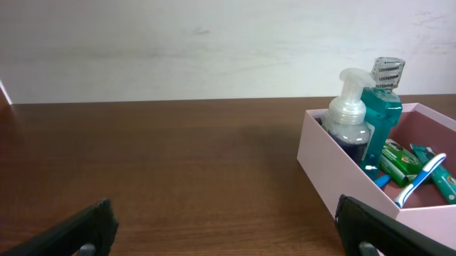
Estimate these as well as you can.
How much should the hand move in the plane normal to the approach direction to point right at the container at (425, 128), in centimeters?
right 31.2 / down 8.8
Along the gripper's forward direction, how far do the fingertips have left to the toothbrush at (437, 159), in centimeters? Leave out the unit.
19.2
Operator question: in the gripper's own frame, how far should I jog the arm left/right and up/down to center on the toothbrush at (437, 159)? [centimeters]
right 28.5 / down 10.3
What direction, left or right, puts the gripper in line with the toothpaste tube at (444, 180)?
right
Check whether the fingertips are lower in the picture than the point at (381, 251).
No.
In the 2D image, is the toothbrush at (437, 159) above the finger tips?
Yes.
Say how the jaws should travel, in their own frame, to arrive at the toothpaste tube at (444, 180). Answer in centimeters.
right 28.4 / down 12.2 / forward 17.2
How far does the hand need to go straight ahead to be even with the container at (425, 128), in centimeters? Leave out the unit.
25.7
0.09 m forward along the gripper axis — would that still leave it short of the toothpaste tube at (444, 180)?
Yes.
